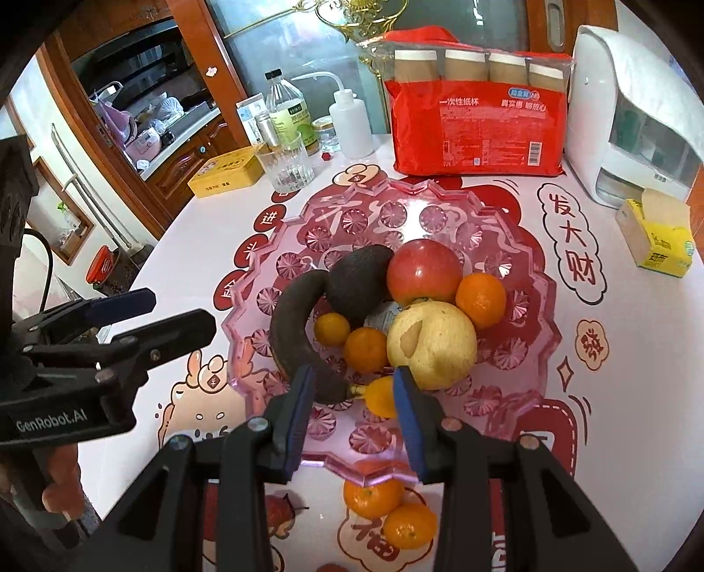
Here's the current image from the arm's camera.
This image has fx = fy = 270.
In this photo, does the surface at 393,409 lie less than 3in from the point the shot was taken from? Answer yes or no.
no
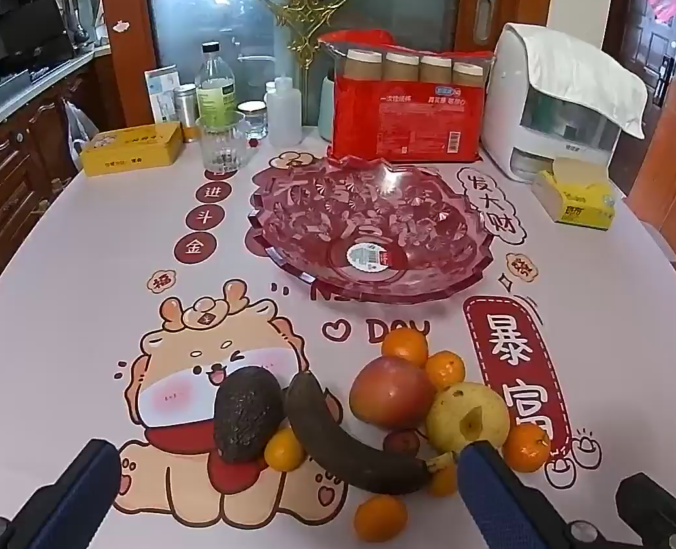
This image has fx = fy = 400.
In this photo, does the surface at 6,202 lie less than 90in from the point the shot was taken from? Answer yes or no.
yes
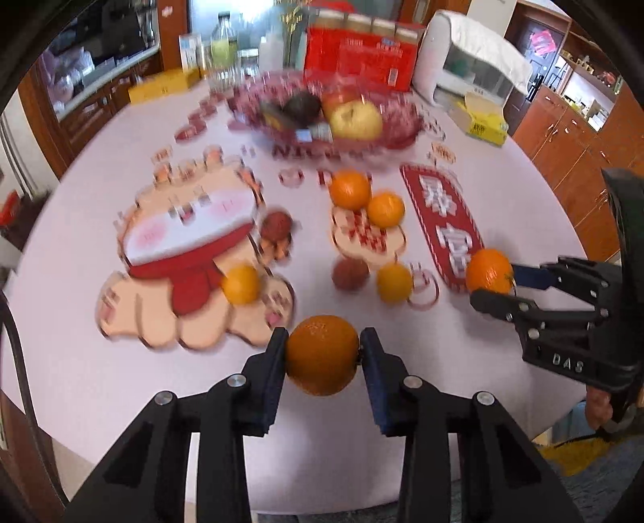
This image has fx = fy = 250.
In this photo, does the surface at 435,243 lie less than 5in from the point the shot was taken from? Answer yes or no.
no
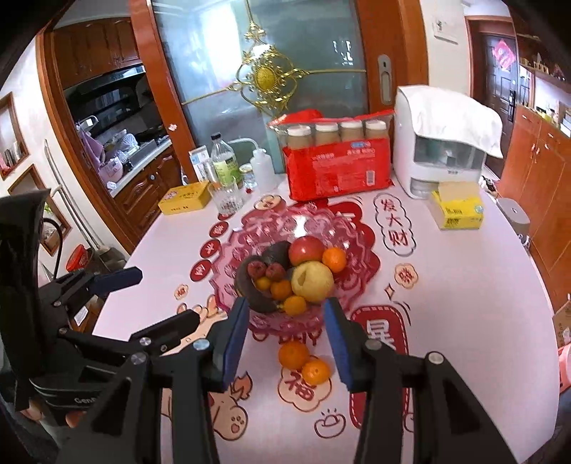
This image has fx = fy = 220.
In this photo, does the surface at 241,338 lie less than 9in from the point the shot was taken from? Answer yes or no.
yes
